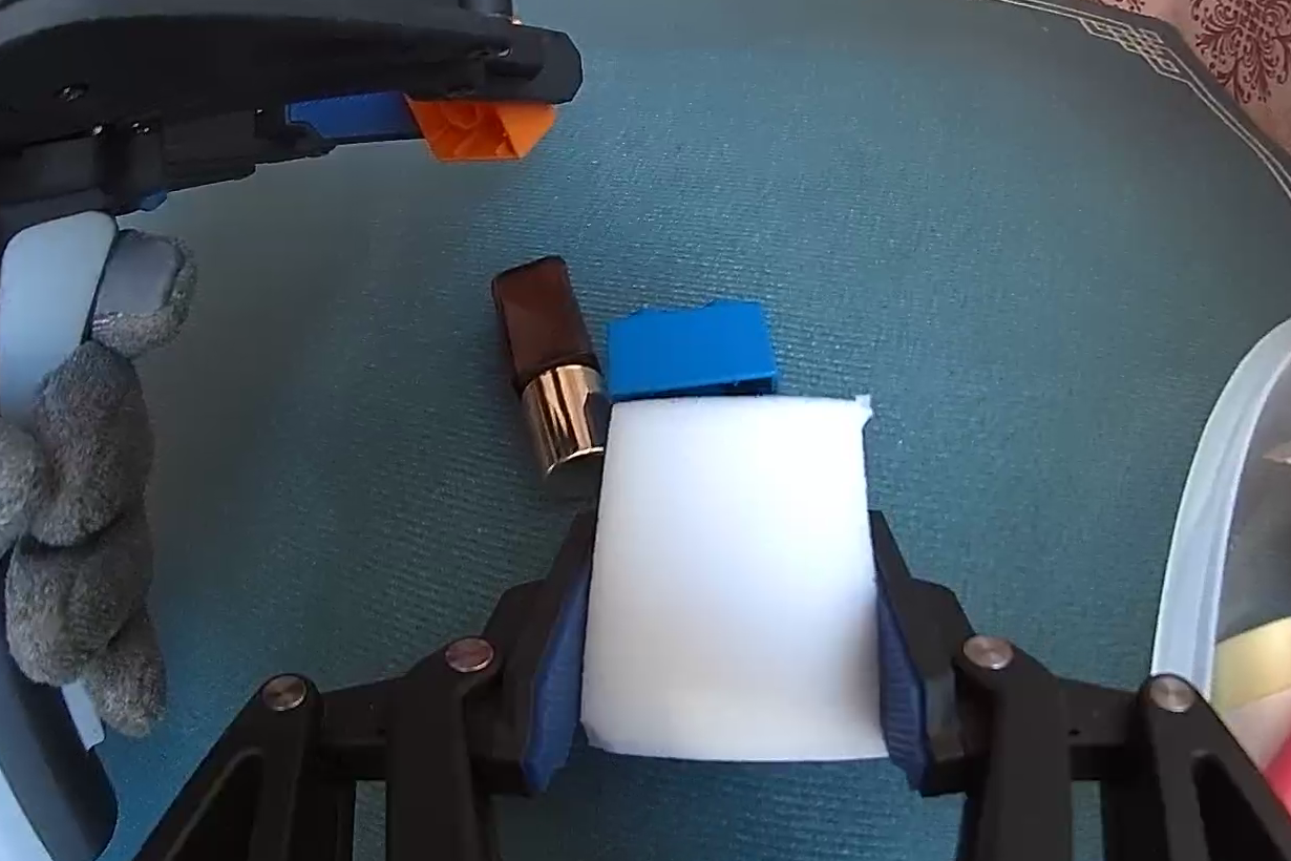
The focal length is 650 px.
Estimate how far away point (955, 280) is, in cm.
17.2
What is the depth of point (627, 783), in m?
0.097
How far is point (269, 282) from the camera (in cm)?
17.5
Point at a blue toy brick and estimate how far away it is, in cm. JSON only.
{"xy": [664, 352], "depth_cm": 11.9}
